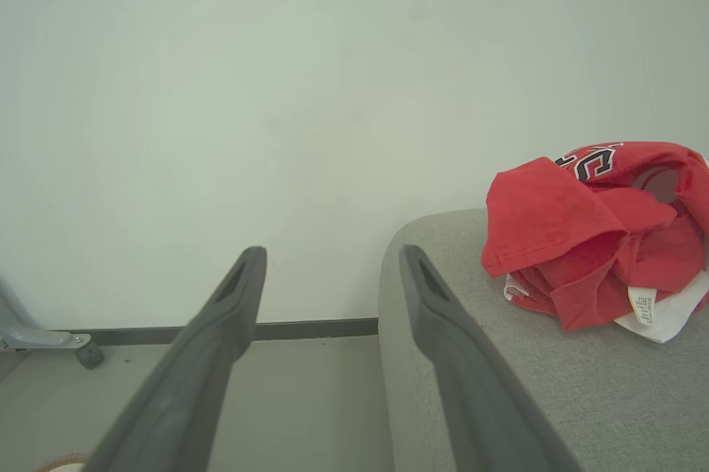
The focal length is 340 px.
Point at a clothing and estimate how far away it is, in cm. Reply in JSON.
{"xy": [620, 235], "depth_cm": 24.1}
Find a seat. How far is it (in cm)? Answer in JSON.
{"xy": [634, 396], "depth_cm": 24.1}
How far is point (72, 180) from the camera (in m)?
0.647
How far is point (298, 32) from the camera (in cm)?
52.2
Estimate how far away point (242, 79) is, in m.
0.557
